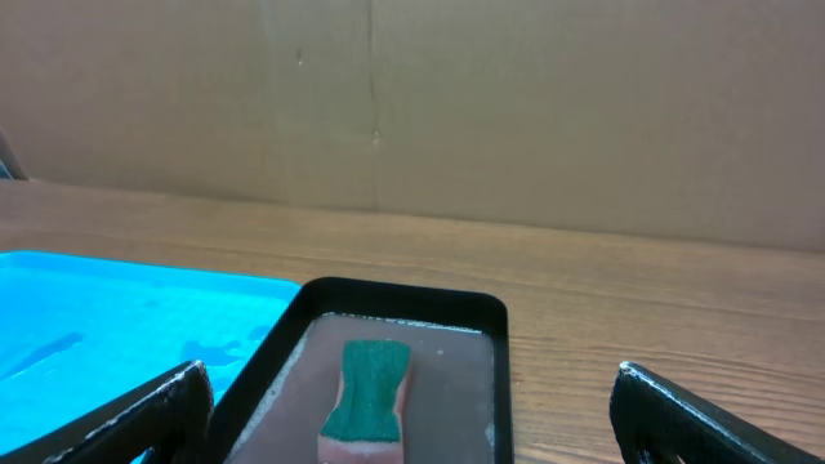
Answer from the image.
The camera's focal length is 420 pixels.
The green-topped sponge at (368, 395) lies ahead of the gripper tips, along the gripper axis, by 14.3 centimeters.
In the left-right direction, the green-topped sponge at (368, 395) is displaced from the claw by 2.9 centimeters left.
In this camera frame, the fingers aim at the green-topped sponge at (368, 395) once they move down.
